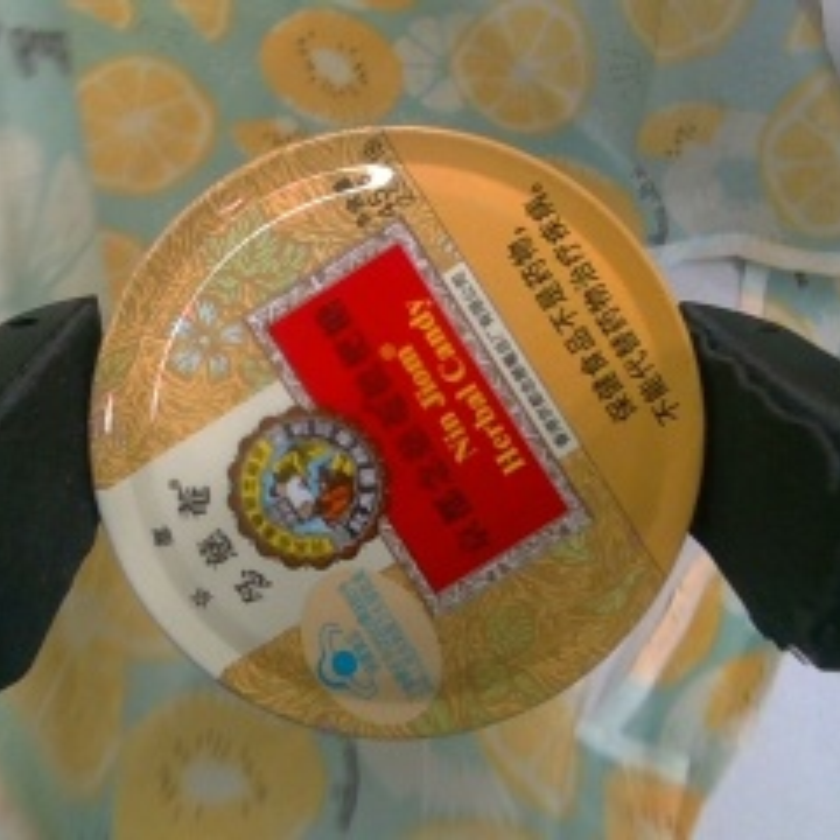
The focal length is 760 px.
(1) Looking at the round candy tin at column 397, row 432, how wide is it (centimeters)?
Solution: Close to 6.4 centimeters.
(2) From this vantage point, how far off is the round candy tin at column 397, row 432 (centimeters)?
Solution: Maybe 7.9 centimeters.
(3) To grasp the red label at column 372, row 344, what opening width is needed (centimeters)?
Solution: Close to 1.3 centimeters.
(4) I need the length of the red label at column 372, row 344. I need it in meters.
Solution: It comes to about 0.033 meters.
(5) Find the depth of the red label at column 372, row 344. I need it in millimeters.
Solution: Depth: 79 millimeters.
